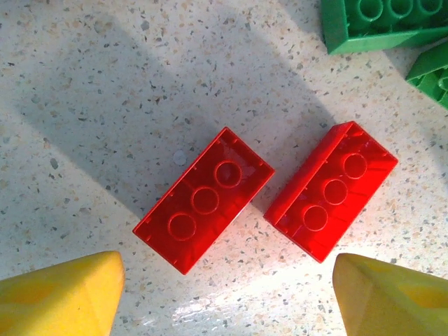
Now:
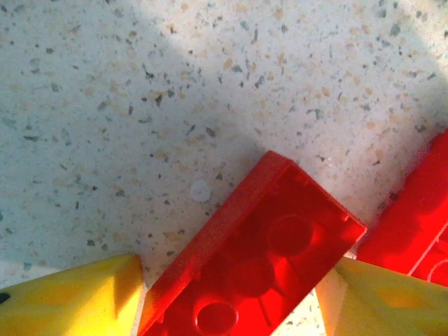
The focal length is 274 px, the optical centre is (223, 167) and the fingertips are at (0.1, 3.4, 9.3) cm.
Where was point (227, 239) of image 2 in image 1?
[189, 171]
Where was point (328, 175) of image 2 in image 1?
[263, 152]
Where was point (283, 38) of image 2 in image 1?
[232, 69]
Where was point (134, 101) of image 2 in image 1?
[143, 100]
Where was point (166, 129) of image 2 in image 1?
[160, 118]
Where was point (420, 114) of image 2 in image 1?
[322, 116]
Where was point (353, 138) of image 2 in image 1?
[278, 129]
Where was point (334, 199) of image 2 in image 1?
[253, 152]
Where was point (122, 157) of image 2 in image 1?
[133, 134]
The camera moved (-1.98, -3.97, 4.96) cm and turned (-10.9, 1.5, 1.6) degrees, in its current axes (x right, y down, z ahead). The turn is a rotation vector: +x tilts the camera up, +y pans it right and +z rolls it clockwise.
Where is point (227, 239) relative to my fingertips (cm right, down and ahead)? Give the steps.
Match in image 1: (189, 171)
Lens distortion: small
Without the rotation = (189, 171) rotated by (10.9, -1.5, -1.6) degrees = (180, 119)
Disparity in y = 119 − 239 = -120 px
Pixels from centre = 119 − 167 = -48 px
Depth = (focal length × move down − pixels from centre × move ahead) / disparity = (274 × (-3.97) − (-48) × 4.96) / (-120) = (-1087.78 − (-238.08)) / (-120) = -849.7 / (-120) = 7.1 cm
Right of the camera = (x − centre x) × depth / focal length = (227 − 223) × 7.1 / 274 = 0.1 cm
Down from the camera = (y − centre y) × depth / focal length = (239 − 167) × 7.1 / 274 = 1.9 cm
From the fingertips = (right, down, depth) − fingertips = (0.1, 1.9, 7.1) − (0.1, 3.4, 9.3) = (0.0, -1.5, -2.2) cm
If I closed now, would that point be between the fingertips? no
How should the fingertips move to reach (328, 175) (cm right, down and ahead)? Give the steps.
Match in image 1: (263, 152)
Lens distortion: small
Without the rotation = (263, 152) rotated by (10.9, -1.5, -1.6) degrees = (256, 98)
Disparity in y = 98 − 175 = -77 px
Pixels from centre = 98 − 167 = -69 px
Depth = (focal length × move down − pixels from centre × move ahead) / disparity = (274 × (-3.97) − (-69) × 4.96) / (-77) = (-1087.78 − (-342.24)) / (-77) = -745.54 / (-77) = 9.7 cm
Right of the camera = (x − centre x) × depth / focal length = (328 − 223) × 9.7 / 274 = 3.7 cm
Down from the camera = (y − centre y) × depth / focal length = (175 − 167) × 9.7 / 274 = 0.3 cm
From the fingertips = (right, down, depth) − fingertips = (3.7, 0.3, 9.7) − (0.1, 3.4, 9.3) = (3.6, -3.1, 0.4) cm
If I closed now, would that point be between the fingertips? no
